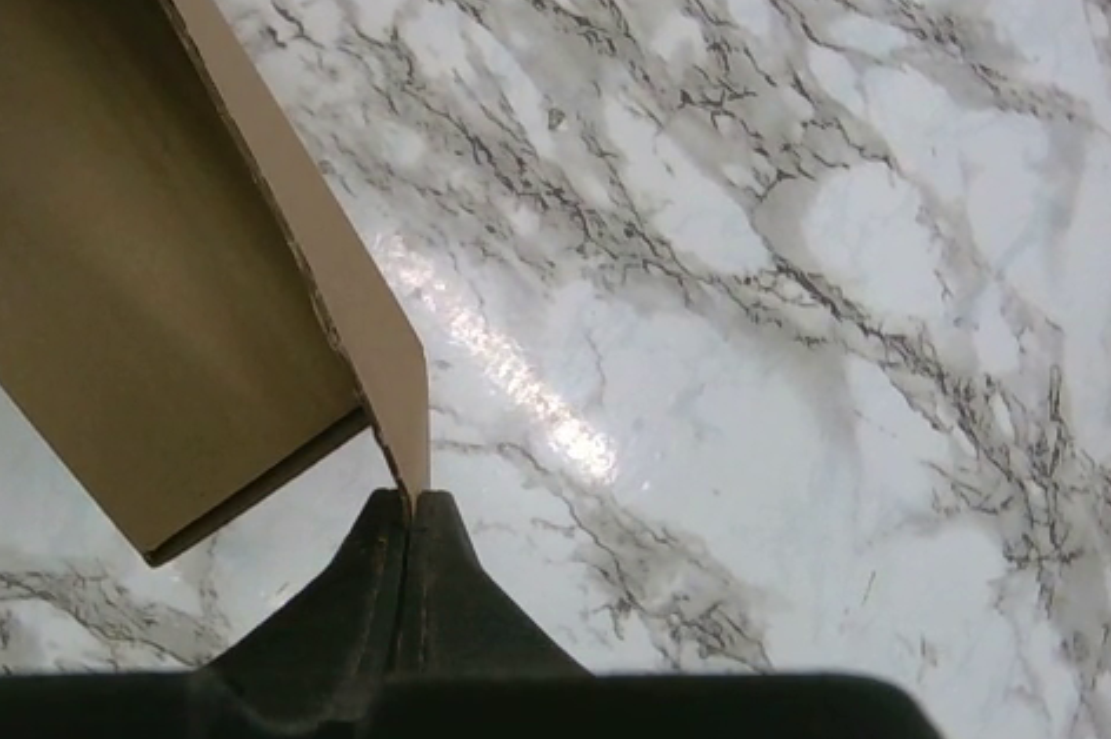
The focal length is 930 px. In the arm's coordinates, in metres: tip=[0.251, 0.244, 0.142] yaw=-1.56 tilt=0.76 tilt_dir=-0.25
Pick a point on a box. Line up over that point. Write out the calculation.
Box: at (12, 67)
Going straight down, the gripper lands at: (328, 397)
Error right in the picture: about -0.059 m
Error up in the picture: about 0.072 m
Picture right, in the arm's axes = (cos(yaw), sin(yaw)) = (cos(-1.56), sin(-1.56)) = (0.011, -1.000)
Picture up, in the arm's axes = (-sin(yaw), cos(yaw)) = (1.000, 0.011)
Move = error right * picture right + error up * picture up = -0.059 * (0.011, -1.000) + 0.072 * (1.000, 0.011) = (0.071, 0.060) m
New position = tip + move = (0.251, 0.244) + (0.071, 0.060) = (0.322, 0.304) m
Length of the move = sqrt(0.071^2 + 0.060^2) = 0.093 m
Already lined up (within 0.02 m)? 0.093 >= 0.02, so no
